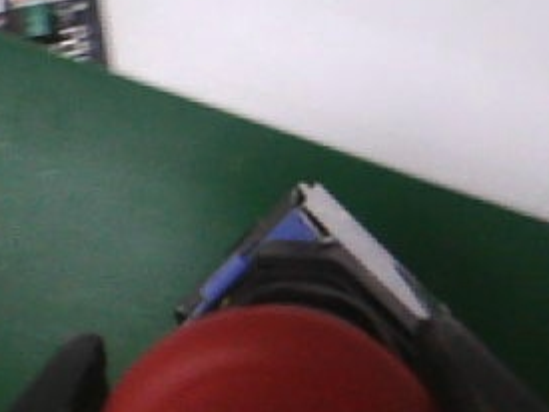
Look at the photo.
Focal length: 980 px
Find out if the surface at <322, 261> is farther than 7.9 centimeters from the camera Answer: yes
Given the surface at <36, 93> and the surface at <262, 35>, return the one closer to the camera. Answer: the surface at <36, 93>
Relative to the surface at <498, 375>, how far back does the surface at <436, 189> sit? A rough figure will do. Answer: 13 centimeters
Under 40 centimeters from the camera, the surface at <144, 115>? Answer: yes
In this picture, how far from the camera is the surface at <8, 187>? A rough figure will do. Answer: 23 centimeters
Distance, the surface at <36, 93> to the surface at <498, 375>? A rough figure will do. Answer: 16 centimeters
